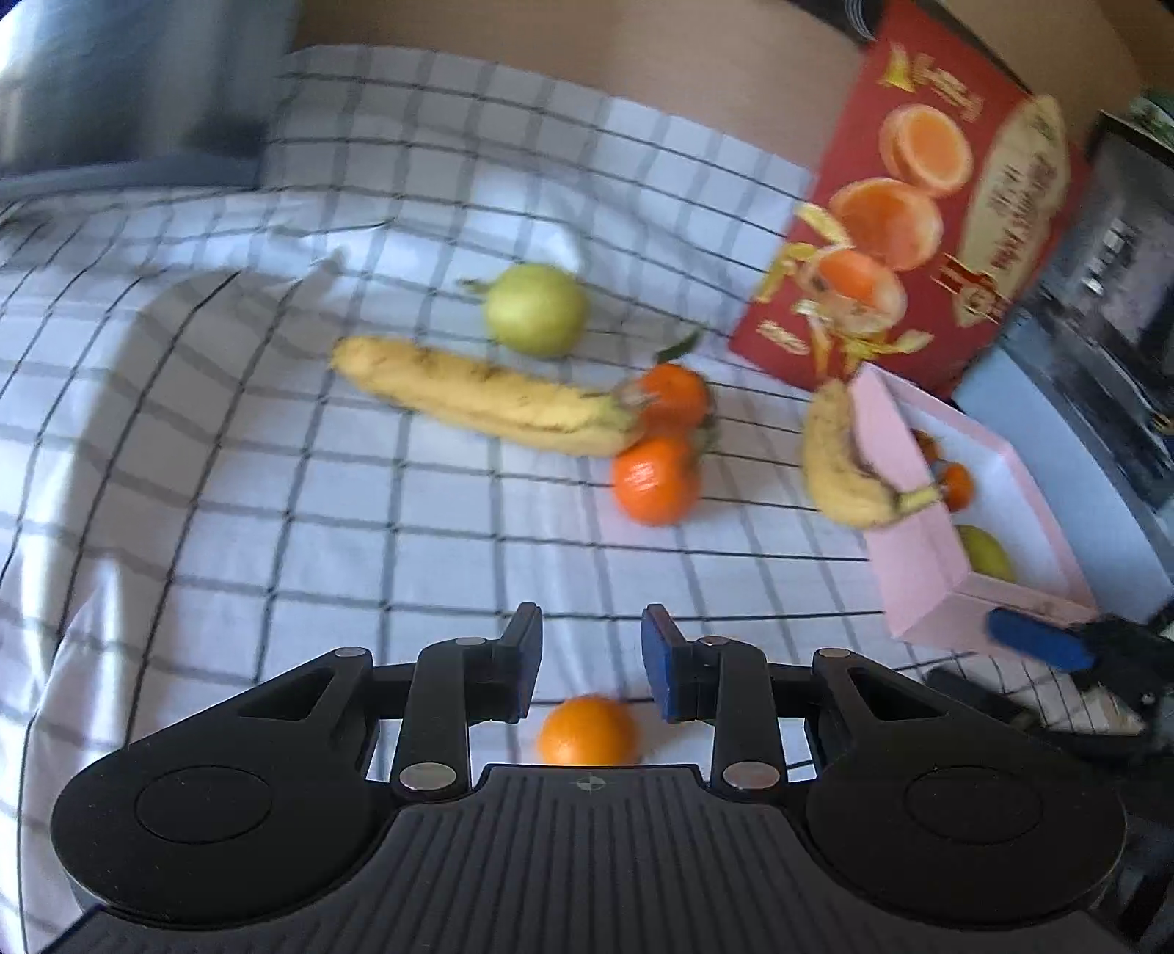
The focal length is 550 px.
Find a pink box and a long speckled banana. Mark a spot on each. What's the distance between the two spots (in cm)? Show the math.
Pink box: at (935, 601), depth ≈ 25.1 cm
Long speckled banana: at (548, 415), depth ≈ 25.1 cm
Gap in the image plane ≈ 22.8 cm
Depth gap = 25.1 - 25.1 = 0.0 cm
Straight-line distance = sqrt(gap in the image plane^2 + depth gap^2) = sqrt(22.8^2 + 0.0^2) = 22.8 cm
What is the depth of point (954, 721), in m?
0.063
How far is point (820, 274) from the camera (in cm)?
37.5
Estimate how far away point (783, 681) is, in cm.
8.8
